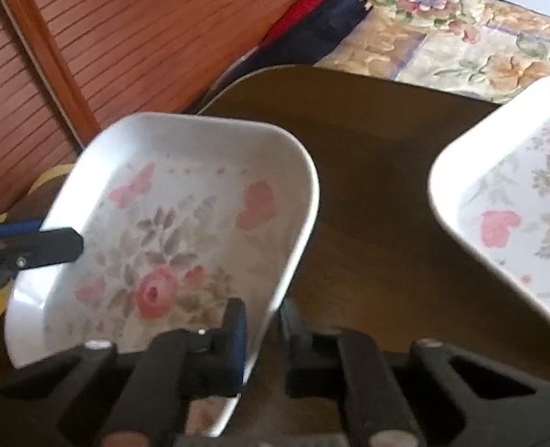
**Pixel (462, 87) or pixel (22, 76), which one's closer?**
pixel (22, 76)

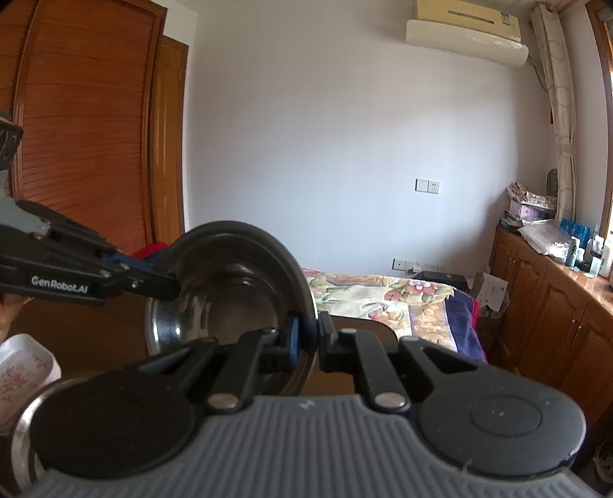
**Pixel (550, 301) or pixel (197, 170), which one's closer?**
pixel (550, 301)

